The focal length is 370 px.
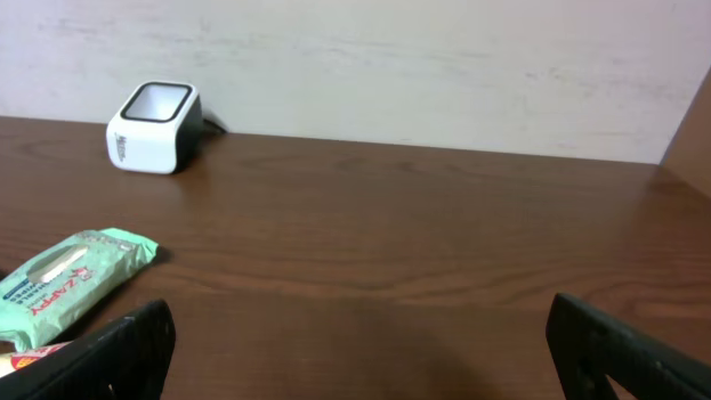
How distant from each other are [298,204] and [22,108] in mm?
499

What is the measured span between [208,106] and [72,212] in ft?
0.84

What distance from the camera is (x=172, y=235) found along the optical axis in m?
0.36

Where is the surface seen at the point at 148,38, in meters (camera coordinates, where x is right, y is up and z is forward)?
(-0.293, 0.230, 0.519)

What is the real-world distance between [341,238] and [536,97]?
0.40m

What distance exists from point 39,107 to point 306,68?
42.7 cm

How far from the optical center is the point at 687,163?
57.2cm

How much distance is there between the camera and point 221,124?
58.5 centimetres

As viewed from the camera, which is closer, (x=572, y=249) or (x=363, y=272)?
(x=363, y=272)

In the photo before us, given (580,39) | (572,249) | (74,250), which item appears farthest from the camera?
(580,39)

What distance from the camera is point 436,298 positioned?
1.049ft

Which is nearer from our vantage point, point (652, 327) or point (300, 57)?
point (652, 327)

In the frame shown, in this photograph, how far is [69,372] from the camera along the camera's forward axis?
0.06m

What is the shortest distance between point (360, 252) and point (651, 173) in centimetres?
52.5

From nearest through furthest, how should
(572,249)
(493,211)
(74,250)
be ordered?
(74,250) < (572,249) < (493,211)

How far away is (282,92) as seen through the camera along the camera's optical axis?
559mm

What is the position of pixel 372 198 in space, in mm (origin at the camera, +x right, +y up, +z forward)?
(21, 1, 454)

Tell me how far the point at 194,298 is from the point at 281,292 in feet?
0.23

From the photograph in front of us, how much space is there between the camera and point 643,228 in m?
0.44

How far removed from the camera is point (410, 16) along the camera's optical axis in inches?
19.88

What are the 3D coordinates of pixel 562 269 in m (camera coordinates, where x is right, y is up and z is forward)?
(0.204, -0.069, 0.365)

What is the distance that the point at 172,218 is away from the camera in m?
0.39

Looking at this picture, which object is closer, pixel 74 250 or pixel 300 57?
pixel 74 250
